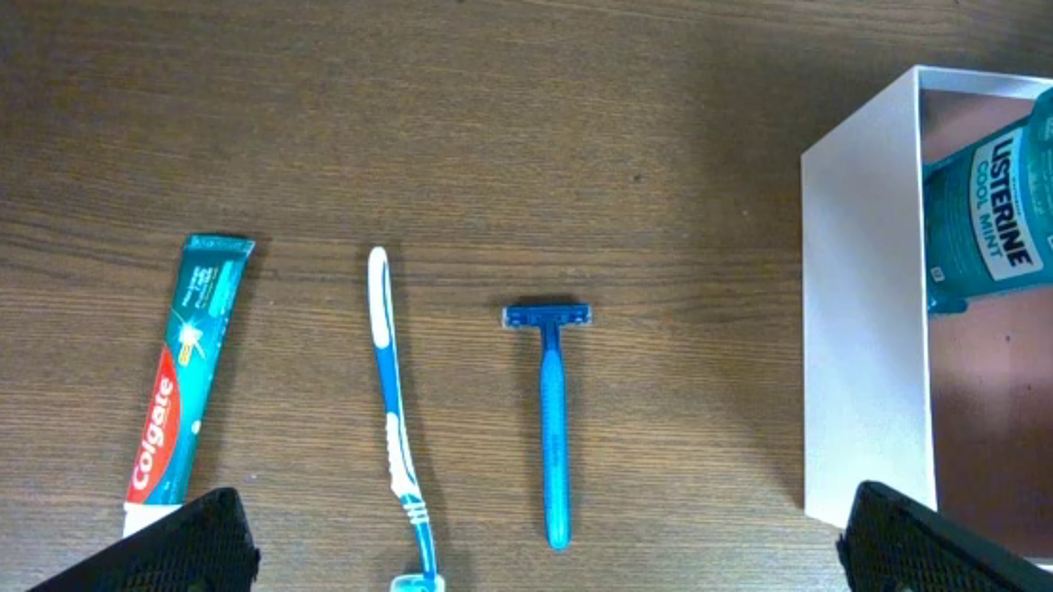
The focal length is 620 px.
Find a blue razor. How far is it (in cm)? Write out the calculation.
Location: (545, 317)
Endpoints: (546, 306), (546, 524)
Size in pixels = 524 - 306 = 218 px
True size: about 10.2 cm
Distance from the camera = focal length * true size / size in pixels = 620 * 10.2 / 218 = 29.0 cm
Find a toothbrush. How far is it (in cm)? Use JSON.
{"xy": [420, 591], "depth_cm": 27.1}
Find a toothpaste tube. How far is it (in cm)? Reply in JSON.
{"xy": [213, 253], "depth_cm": 29.0}
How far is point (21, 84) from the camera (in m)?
0.30
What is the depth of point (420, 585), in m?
0.27
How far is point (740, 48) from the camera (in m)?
0.34
